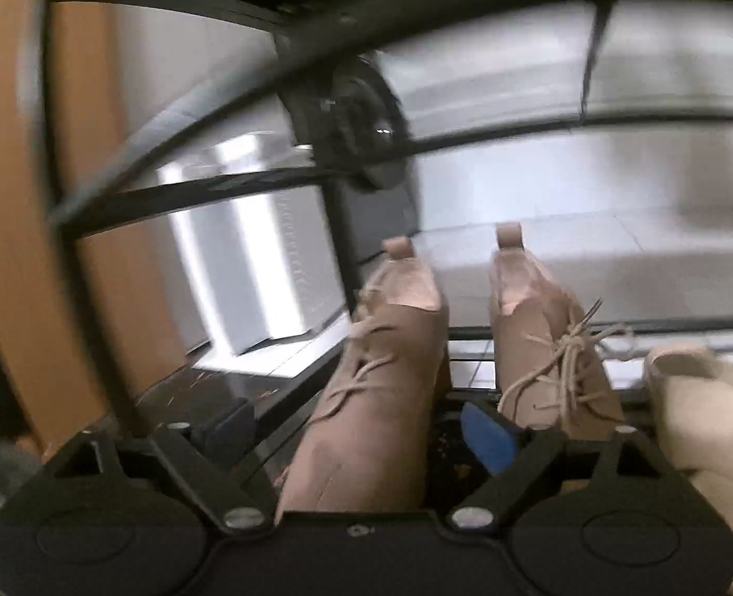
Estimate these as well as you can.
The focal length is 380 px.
distance from camera to point <617, 453>?
Options: 1.2 inches | 5.5 inches | 0.6 inches | 2.6 inches
2.6 inches
Of point <454, 230> and point <358, 90>, which one is farther from the camera?
Options: point <454, 230> | point <358, 90>
point <454, 230>
So how far away from us is point <578, 185> in this picture?
Options: 47.2 inches | 15.7 inches | 27.3 inches
47.2 inches
